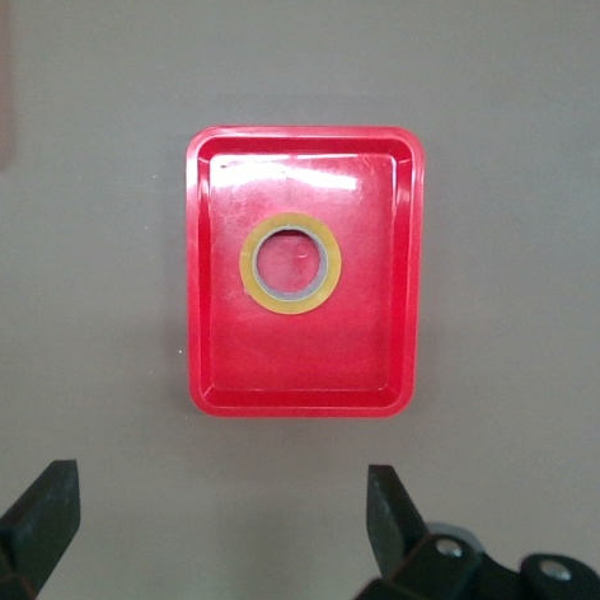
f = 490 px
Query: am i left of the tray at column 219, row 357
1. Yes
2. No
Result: 2. No
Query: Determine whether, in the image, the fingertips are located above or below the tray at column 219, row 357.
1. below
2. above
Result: 1. below
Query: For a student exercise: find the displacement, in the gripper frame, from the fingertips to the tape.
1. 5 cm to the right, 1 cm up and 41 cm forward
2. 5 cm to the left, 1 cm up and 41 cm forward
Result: 1. 5 cm to the right, 1 cm up and 41 cm forward
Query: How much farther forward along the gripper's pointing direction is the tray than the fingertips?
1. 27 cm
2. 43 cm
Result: 2. 43 cm
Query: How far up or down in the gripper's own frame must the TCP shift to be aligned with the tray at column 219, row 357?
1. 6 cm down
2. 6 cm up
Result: 1. 6 cm down
